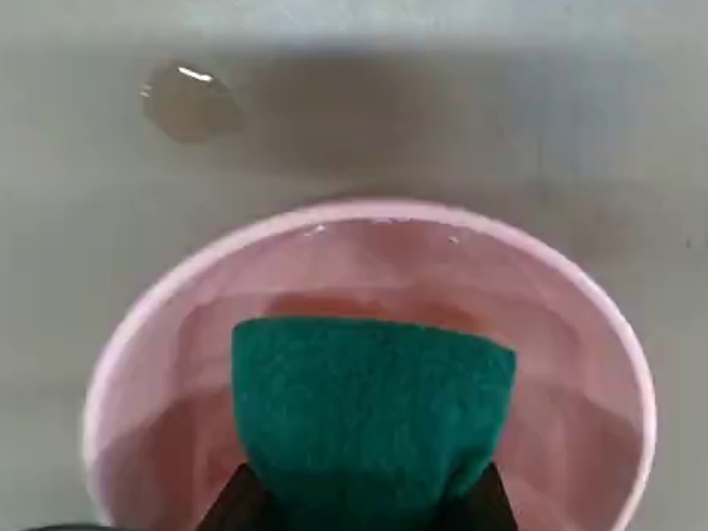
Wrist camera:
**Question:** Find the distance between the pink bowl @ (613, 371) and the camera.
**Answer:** 13.8 cm or so.

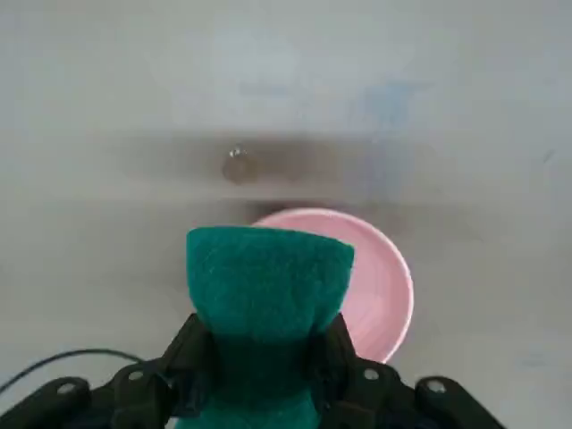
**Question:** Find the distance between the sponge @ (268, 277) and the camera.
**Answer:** 12.1 cm or so.

